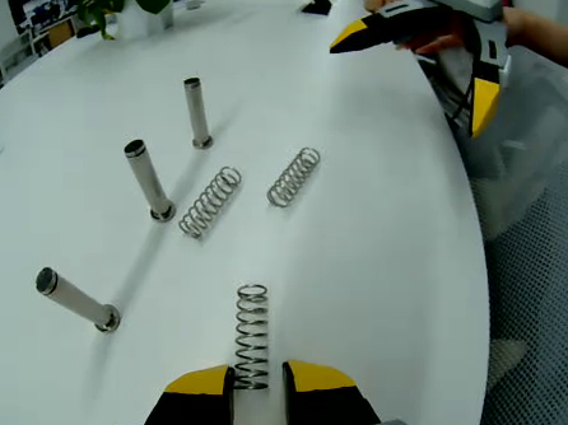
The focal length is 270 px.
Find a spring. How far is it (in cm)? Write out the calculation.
Location: (250, 332)
Endpoints: (236, 337), (268, 337)
Size in pixels = 268 - 236 = 32 px
Actual size: about 1.6 cm
Distance from the camera = focal length * actual size / size in pixels = 270 * 1.6 / 32 = 13.5 cm
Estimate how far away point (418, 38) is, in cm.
18.3
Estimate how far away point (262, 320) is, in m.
0.139
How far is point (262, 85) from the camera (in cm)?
26.9
